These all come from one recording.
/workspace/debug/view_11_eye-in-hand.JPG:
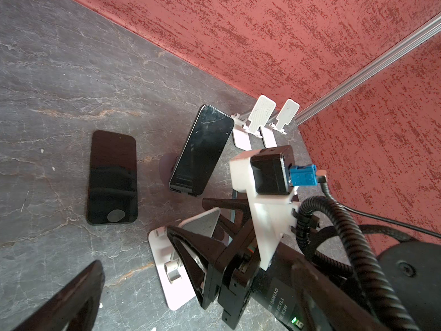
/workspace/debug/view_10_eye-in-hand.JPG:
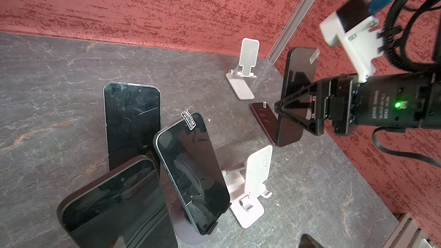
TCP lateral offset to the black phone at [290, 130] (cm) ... right: 14.2
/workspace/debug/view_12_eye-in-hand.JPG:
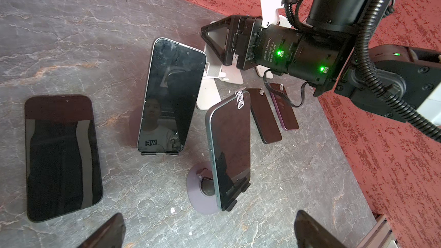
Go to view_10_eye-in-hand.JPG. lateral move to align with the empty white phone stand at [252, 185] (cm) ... right: 7.0
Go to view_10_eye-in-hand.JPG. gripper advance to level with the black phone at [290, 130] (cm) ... 22.3
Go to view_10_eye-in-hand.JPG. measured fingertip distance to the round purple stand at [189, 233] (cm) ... 21.9
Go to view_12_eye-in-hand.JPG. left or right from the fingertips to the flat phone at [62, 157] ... left
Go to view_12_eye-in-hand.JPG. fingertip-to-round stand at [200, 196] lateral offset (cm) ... left: 1.3
